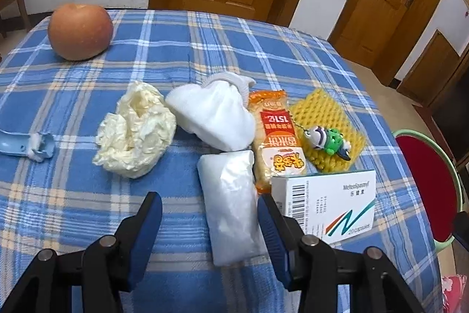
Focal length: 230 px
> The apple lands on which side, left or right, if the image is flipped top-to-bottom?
Left.
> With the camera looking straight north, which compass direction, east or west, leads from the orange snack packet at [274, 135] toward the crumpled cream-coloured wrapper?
West.
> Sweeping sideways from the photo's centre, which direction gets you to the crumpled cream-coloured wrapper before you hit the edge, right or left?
Left.
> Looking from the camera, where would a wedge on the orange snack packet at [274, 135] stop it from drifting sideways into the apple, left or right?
Left.
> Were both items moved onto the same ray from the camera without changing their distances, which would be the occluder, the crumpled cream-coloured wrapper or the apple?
The crumpled cream-coloured wrapper.
